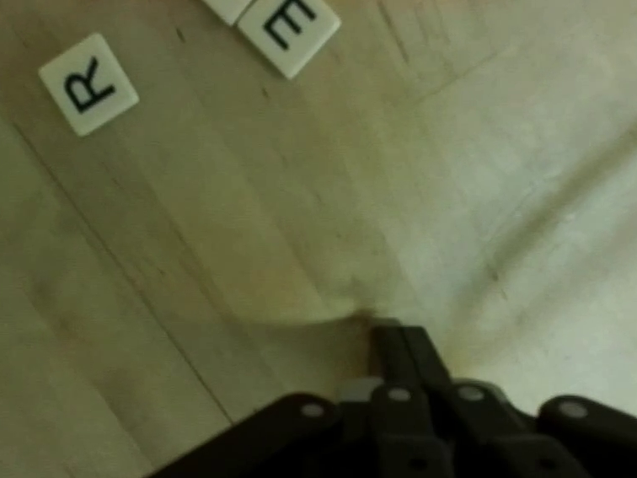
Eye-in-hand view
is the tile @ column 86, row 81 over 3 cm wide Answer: No
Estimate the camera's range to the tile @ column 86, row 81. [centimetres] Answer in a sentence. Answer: From the lens, the tile @ column 86, row 81 is about 15.4 cm away.
